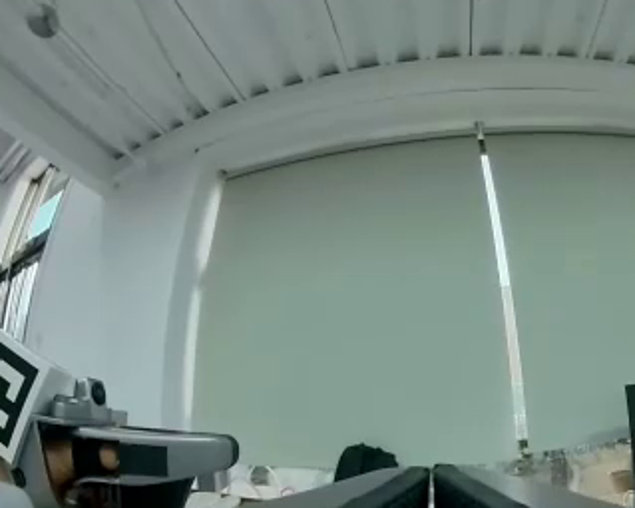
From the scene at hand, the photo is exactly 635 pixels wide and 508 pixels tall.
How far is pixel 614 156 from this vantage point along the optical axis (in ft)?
3.94

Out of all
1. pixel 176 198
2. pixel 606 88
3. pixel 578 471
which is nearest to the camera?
pixel 578 471

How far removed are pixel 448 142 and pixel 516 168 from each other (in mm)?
439

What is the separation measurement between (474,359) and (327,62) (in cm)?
188.8

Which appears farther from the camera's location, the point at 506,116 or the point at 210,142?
the point at 210,142

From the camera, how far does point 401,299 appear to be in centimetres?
137.9

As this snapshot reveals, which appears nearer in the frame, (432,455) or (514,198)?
(432,455)

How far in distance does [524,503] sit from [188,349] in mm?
1955

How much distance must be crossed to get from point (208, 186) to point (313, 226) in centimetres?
88.1

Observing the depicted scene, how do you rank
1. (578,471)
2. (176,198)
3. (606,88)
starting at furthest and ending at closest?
(176,198), (606,88), (578,471)

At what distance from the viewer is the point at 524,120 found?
1.47m

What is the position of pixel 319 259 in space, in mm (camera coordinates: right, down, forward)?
(9, 31, 1667)

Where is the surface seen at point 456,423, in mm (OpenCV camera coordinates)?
(548, 716, 1034)

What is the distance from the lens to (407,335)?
1294 millimetres

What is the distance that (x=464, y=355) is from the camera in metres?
1.14

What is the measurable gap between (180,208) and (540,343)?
219.8cm

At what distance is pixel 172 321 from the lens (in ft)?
5.69

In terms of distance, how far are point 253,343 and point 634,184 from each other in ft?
7.67

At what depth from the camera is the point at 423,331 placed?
126.8cm

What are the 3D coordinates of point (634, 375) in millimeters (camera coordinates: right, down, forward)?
(1336, 493, 733)

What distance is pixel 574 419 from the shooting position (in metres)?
0.80

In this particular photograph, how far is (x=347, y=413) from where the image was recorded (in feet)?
4.15
